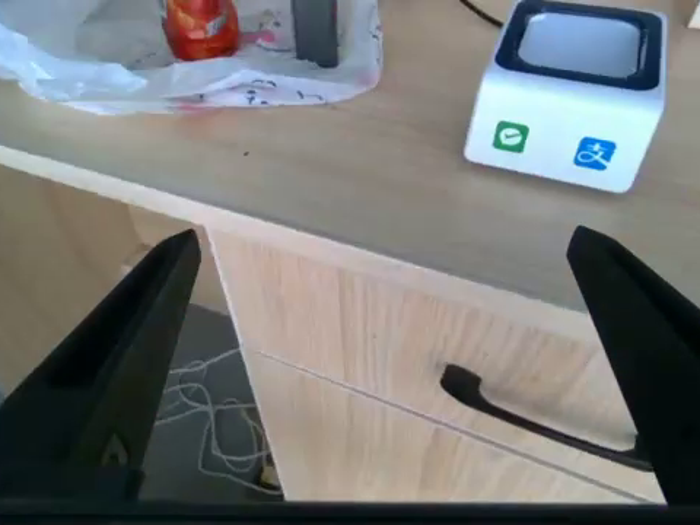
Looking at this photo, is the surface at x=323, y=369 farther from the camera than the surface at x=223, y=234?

yes

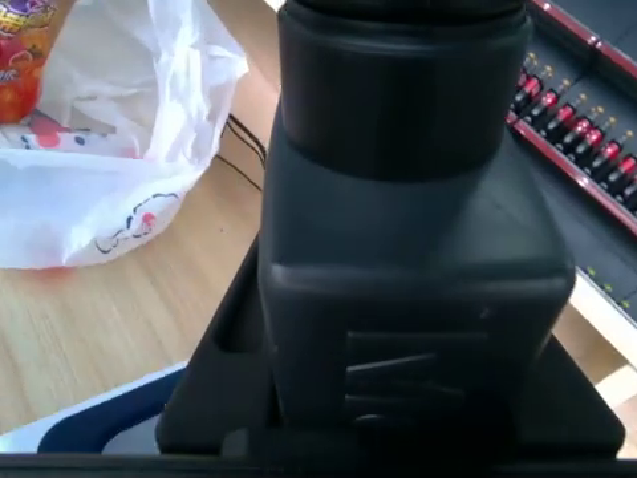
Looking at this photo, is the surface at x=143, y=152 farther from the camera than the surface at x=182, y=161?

yes

